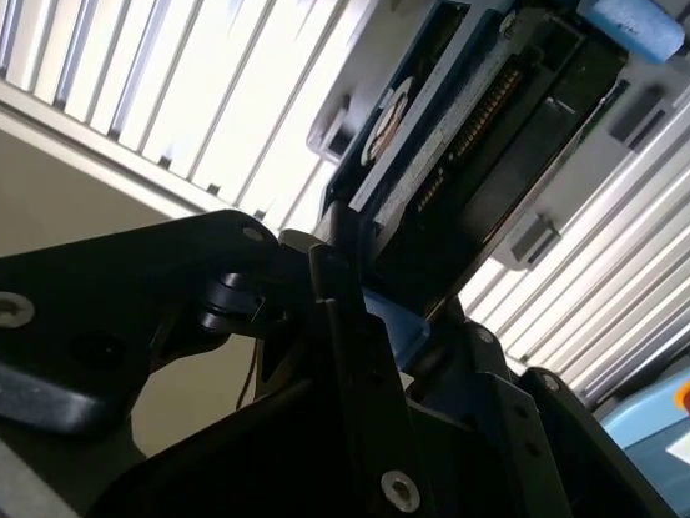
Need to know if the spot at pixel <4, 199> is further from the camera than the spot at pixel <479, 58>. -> Yes
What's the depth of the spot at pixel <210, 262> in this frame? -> The camera is 3.8 inches from the spot at pixel <210, 262>.
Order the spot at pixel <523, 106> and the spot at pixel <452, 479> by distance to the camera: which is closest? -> The spot at pixel <452, 479> is closer.
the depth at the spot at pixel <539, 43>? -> Its depth is about 4.4 inches.
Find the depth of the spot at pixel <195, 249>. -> Looks like 3.8 inches.
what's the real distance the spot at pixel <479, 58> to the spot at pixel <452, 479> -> About 4.0 inches, straight-line.
